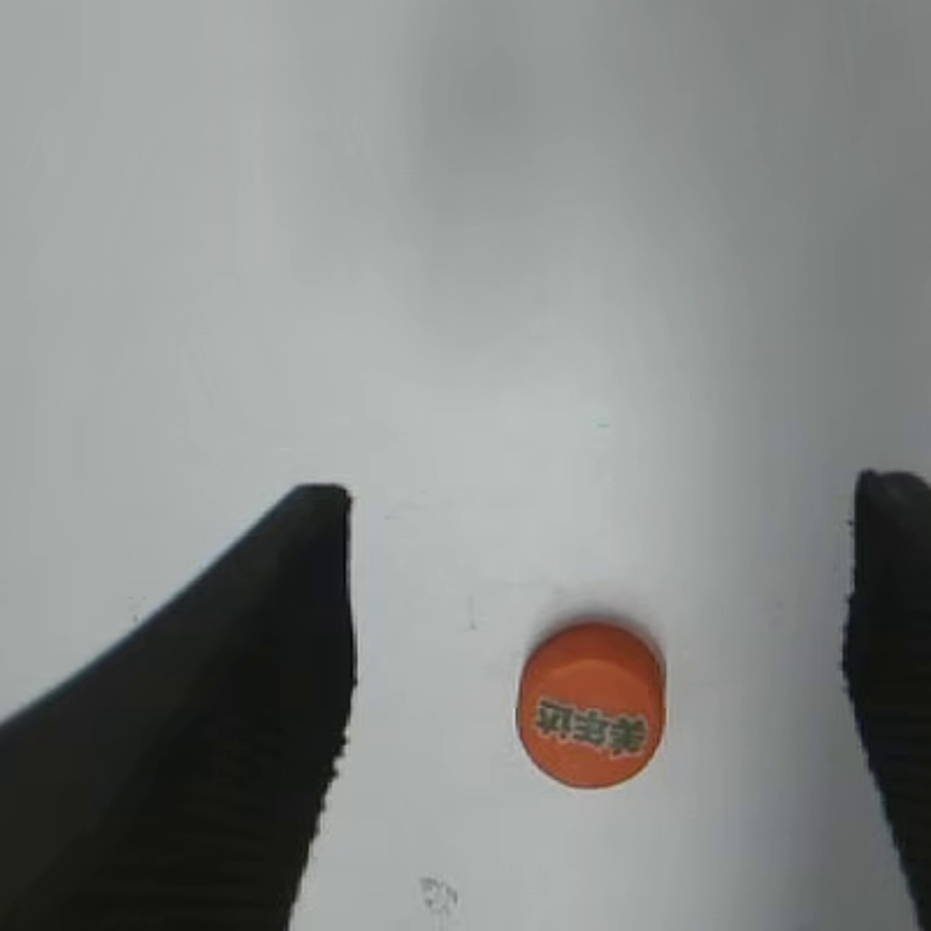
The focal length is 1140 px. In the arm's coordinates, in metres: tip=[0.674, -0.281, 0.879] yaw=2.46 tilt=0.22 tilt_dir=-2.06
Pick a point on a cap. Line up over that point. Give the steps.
Cap: pixel (593, 702)
Spot straight below the gripper: (616, 364)
Error right in the picture ~ -0.004 m
Error up in the picture ~ -0.063 m
Picture right, in the arm's axes = (cos(yaw), sin(yaw)) = (cos(2.46), sin(2.46)) = (-0.777, 0.630)
Picture up, in the arm's axes = (-sin(yaw), cos(yaw)) = (-0.630, -0.777)
Move = error right * picture right + error up * picture up = -0.004 * (-0.777, 0.630) + (-0.063) * (-0.630, -0.777) = (0.043, 0.046) m
Goal = tip + move = (0.674, -0.281) + (0.043, 0.046) = (0.717, -0.235) m
Distance to move = sqrt(0.043**2 + 0.046**2) = 0.063 m
Lined up to begin with (within 0.02 m)? 0.063 >= 0.02, so no
